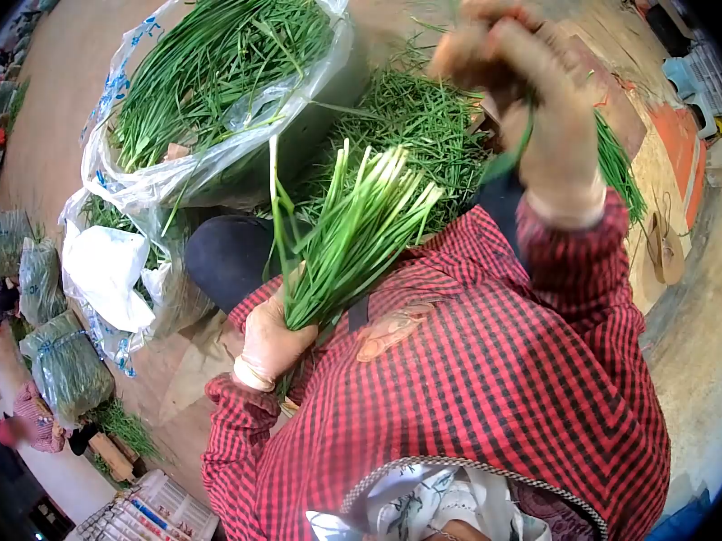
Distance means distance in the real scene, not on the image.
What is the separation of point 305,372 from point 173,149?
1.369 feet

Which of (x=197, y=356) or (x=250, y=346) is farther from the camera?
(x=197, y=356)

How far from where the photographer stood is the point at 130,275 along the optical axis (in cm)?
41.9

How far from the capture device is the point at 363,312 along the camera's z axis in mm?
367

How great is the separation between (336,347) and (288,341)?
0.070 m

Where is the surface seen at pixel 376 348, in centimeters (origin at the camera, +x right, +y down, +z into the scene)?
(1.4, 7.2, 24.8)

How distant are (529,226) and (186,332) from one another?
1.068 metres

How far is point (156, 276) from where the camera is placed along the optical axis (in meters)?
0.413

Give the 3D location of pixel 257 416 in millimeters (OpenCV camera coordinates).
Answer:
(-127, 181, 292)

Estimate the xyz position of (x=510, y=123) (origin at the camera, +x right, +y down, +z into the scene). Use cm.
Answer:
(10.0, -9.8, 14.7)

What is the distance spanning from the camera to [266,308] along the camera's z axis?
1.018 ft

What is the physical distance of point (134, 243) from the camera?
420 millimetres

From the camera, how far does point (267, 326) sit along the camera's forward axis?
0.302m

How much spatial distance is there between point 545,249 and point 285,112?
38.4cm

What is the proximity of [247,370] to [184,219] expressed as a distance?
418 mm

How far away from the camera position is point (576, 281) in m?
0.183

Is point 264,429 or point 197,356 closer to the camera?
point 264,429

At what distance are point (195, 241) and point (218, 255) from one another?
1.97 inches

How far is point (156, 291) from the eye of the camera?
0.423 meters

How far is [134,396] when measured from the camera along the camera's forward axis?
1.034 metres
